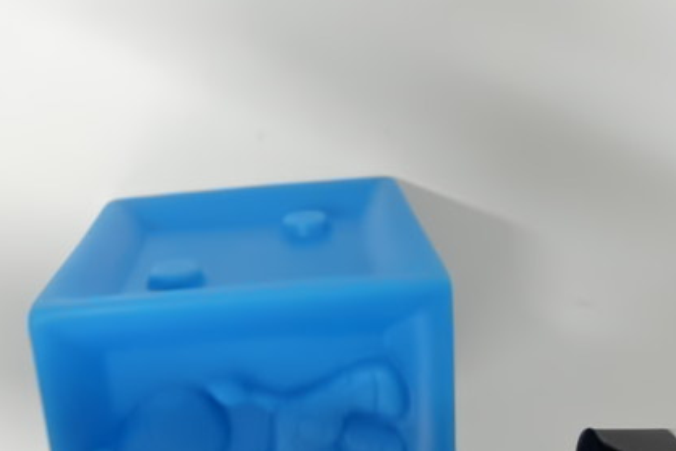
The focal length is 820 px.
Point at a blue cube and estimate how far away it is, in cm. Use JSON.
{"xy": [245, 345], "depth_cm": 10.5}
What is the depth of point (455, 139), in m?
0.147
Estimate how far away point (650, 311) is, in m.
0.156
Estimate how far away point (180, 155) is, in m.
0.148
